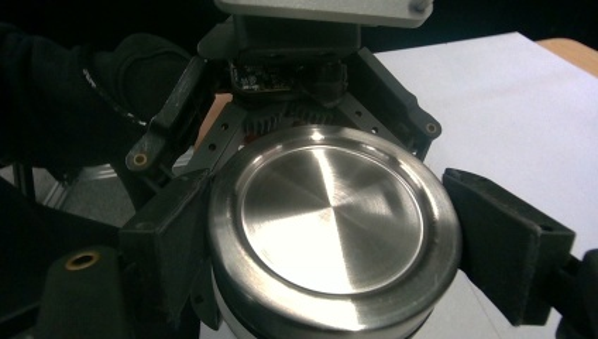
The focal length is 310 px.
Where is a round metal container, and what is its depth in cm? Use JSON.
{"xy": [334, 236], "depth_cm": 7.9}
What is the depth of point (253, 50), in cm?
11.6
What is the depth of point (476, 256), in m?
0.080
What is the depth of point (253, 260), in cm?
7.3
